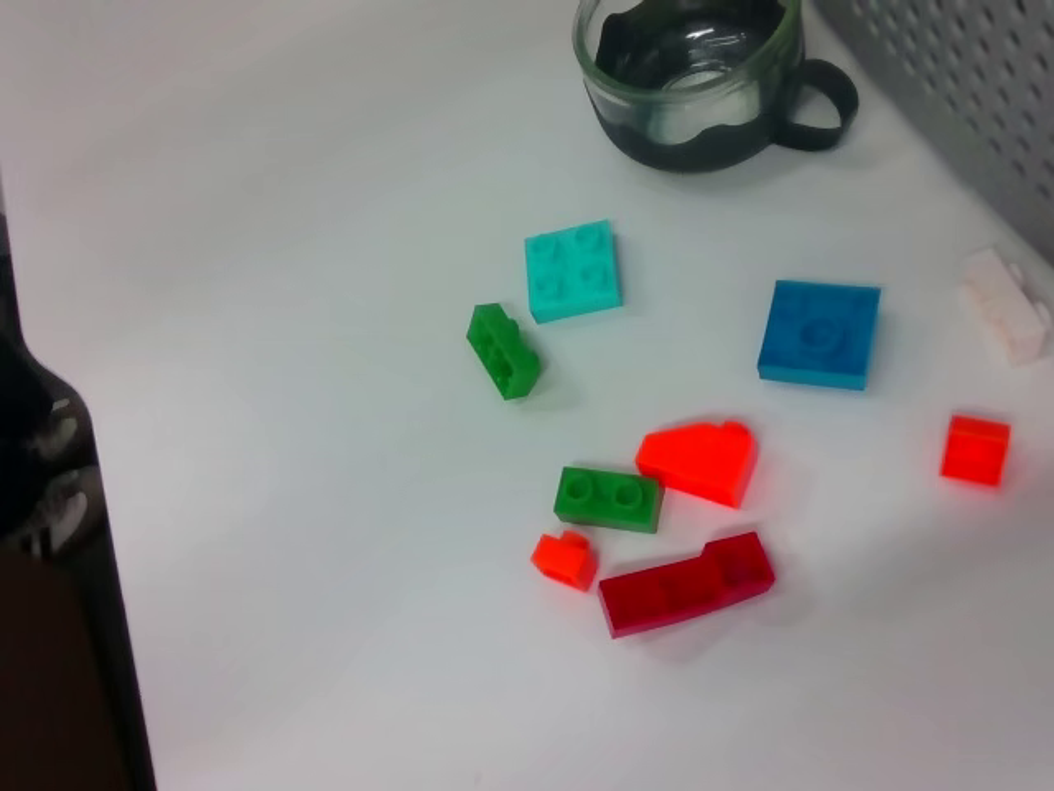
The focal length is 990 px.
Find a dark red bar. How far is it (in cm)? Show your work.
Pixel: (687, 584)
Edges: (604, 614), (769, 557)
Size in pixels = sqrt((769 - 604)**2 + (614 - 557)**2) = 175 px
True size ~ 5.0 cm
Distance from the camera = focal length * true size / size in pixels = 990 * 5.0 / 175 = 28.3 cm
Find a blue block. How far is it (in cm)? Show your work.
Pixel: (819, 335)
Edges: (766, 328), (874, 340)
Size in pixels = sqrt((874 - 766)**2 + (340 - 328)**2) = 109 px
True size ~ 3.2 cm
Distance from the camera = focal length * true size / size in pixels = 990 * 3.2 / 109 = 29.1 cm
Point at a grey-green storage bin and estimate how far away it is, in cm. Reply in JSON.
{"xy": [972, 84], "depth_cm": 28.2}
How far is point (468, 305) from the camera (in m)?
0.368
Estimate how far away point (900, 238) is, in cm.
32.7
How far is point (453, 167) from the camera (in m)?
0.400
